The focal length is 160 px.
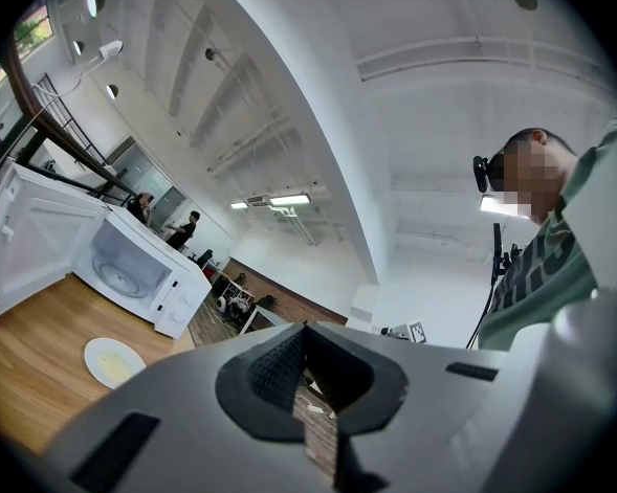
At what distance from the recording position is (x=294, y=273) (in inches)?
153.53

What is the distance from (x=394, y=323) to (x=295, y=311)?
6.510ft

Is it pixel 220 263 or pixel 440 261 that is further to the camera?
pixel 220 263

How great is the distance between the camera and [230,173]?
449.0cm

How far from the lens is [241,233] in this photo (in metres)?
6.33

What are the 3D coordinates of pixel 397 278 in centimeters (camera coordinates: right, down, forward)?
(157.9, 57.8, 260.3)

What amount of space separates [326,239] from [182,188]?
5.32 m

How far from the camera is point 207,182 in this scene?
5119 millimetres

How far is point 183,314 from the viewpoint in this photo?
0.42 m

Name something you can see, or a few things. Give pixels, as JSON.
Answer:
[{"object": "plate", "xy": [116, 361]}, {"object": "microwave", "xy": [132, 269]}]

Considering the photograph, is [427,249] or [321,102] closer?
[321,102]

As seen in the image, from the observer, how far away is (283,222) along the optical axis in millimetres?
4703

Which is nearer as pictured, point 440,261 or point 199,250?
point 440,261

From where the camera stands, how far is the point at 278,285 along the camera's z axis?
13.044ft

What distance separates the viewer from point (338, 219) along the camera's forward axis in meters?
3.49

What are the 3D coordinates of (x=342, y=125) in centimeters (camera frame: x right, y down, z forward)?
(29.7, -103.9, 114.7)

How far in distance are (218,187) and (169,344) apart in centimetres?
644.9

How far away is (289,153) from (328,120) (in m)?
2.11
